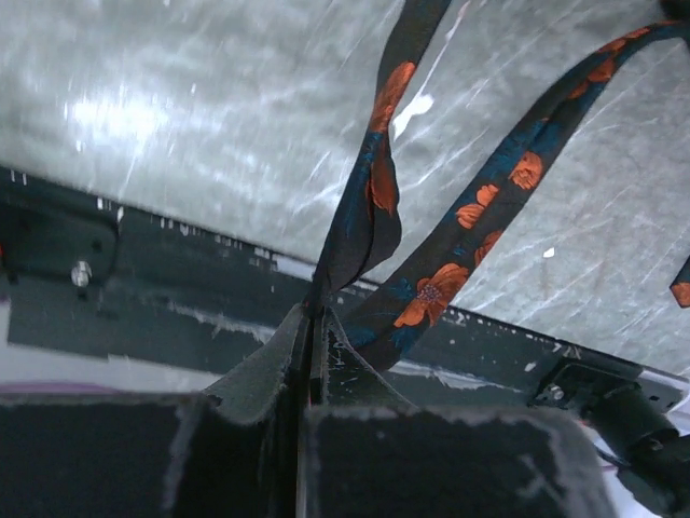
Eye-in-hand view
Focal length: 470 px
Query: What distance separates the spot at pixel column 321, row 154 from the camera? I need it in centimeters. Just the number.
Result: 29.6
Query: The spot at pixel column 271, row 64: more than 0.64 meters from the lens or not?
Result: No
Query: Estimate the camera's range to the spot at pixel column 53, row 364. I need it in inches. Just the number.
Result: 12.9
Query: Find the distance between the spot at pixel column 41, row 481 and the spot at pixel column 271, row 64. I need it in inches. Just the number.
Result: 10.3
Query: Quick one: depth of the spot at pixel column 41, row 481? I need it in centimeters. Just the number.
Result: 3.0
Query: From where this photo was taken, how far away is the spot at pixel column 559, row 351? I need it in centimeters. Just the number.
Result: 45.3
